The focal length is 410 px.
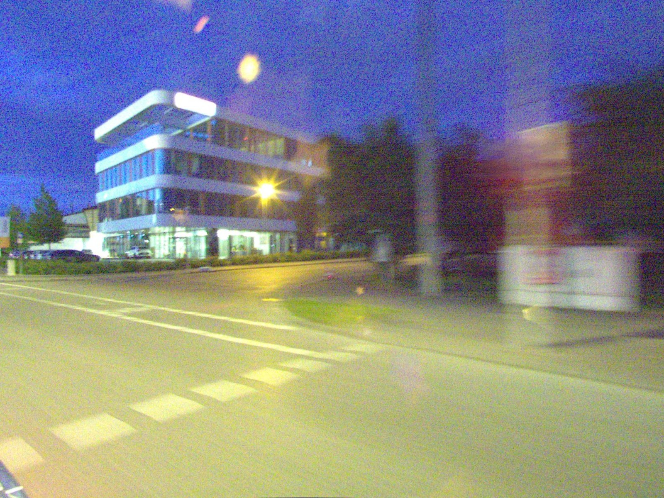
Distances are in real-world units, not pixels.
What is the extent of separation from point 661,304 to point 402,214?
7885 millimetres

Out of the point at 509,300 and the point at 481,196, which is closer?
the point at 509,300

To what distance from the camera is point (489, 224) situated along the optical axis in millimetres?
14923

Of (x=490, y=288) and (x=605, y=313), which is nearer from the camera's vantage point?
(x=605, y=313)

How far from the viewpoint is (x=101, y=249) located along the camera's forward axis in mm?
65609

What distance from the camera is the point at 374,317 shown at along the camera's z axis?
977 centimetres

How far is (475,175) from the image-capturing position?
1562 cm

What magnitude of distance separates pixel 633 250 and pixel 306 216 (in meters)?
31.8

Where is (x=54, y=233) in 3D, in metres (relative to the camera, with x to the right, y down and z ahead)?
(-31.44, -1.71, 45.19)

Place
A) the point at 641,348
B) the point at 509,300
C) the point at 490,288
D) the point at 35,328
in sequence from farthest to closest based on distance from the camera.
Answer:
the point at 490,288 > the point at 509,300 > the point at 35,328 > the point at 641,348

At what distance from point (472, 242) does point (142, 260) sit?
4353cm

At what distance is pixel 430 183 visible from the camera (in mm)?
15122

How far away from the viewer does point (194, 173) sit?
40901 millimetres

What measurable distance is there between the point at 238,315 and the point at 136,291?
39.5 ft

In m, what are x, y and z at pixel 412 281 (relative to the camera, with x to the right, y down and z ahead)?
(3.69, 1.43, 19.37)

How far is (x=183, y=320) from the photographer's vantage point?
462 inches

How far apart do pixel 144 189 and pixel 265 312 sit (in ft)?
99.9

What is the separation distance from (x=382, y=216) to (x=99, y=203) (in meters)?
42.6

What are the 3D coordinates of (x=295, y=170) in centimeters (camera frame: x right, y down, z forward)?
(-454, -938, 5069)

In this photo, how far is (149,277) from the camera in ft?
90.2

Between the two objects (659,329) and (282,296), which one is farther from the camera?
(282,296)

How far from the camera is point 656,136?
33.9 ft

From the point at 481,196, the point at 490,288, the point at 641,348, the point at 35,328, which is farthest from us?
the point at 481,196
